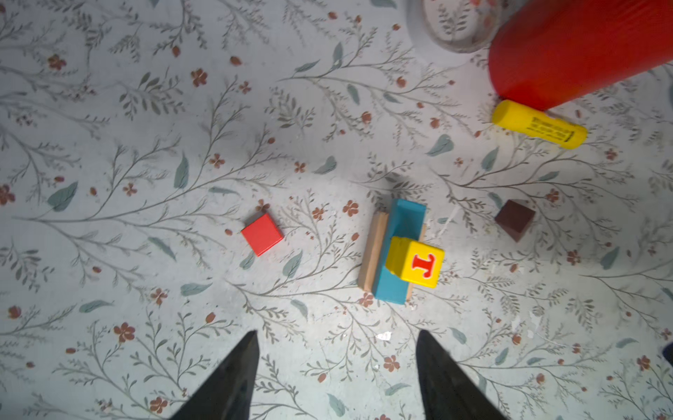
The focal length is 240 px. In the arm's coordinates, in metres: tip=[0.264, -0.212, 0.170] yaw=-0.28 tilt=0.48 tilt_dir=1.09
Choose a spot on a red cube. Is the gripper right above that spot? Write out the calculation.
Red cube: pixel (263, 235)
Where the gripper would land: (318, 260)
Offset right in the picture: about -0.056 m
Offset up in the picture: about 0.028 m
Picture right, in the arm's axes = (cos(yaw), sin(yaw)) = (cos(-0.28), sin(-0.28)) = (0.961, -0.276)
Picture up, in the arm's axes = (-sin(yaw), cos(yaw)) = (0.276, 0.961)
Move = offset right * picture right + offset up * picture up = -0.056 * (0.961, -0.276) + 0.028 * (0.276, 0.961) = (-0.046, 0.042) m
Target = tip + move = (0.264, -0.212) + (-0.046, 0.042) = (0.218, -0.170) m
Length of the move = sqrt((-0.046)^2 + 0.042^2) = 0.062 m
Lined up (within 0.02 m)? 0.062 >= 0.02, so no
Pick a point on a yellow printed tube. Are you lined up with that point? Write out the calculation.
Yellow printed tube: pixel (515, 117)
Where the gripper would land: (318, 260)
Offset right in the picture: about 0.206 m
Offset up in the picture: about 0.142 m
Picture right, in the arm's axes = (cos(yaw), sin(yaw)) = (cos(-0.28), sin(-0.28)) = (0.961, -0.276)
Picture up, in the arm's axes = (-sin(yaw), cos(yaw)) = (0.276, 0.961)
Move = offset right * picture right + offset up * picture up = 0.206 * (0.961, -0.276) + 0.142 * (0.276, 0.961) = (0.237, 0.080) m
Target = tip + move = (0.264, -0.212) + (0.237, 0.080) = (0.501, -0.132) m
Length of the move = sqrt(0.237^2 + 0.080^2) = 0.250 m
Lined up (within 0.02 m)? 0.250 >= 0.02, so no
